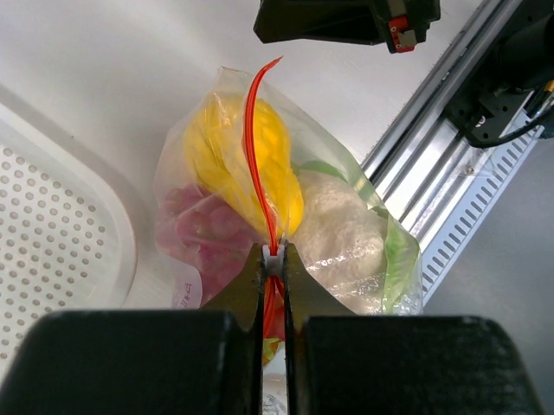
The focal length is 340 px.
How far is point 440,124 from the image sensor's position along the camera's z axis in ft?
1.24

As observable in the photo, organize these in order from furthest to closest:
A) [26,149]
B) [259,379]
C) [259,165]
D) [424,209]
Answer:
[424,209] > [26,149] > [259,165] > [259,379]

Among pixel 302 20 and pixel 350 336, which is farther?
pixel 302 20

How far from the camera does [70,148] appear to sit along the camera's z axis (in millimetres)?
310

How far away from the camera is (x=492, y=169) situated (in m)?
0.39

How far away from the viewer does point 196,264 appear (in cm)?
18.5

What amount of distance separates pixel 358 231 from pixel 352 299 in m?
0.04

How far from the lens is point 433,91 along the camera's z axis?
37.7cm

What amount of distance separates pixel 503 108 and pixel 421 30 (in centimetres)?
29.8

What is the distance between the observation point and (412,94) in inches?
14.65

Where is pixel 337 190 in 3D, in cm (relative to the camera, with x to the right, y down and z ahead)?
(3.5, -1.2, 20.8)

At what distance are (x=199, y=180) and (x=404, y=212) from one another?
0.838 feet

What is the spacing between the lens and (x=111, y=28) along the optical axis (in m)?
0.31

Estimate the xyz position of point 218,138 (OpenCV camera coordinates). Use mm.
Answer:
(-35, -41, 192)

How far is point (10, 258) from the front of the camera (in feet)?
0.98

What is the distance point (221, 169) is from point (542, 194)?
41.1 centimetres

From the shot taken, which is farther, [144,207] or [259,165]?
[144,207]

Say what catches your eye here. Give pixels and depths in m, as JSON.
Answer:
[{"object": "orange-red zipper", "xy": [250, 146], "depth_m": 0.172}, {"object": "yellow fruit", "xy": [224, 146], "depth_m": 0.189}]
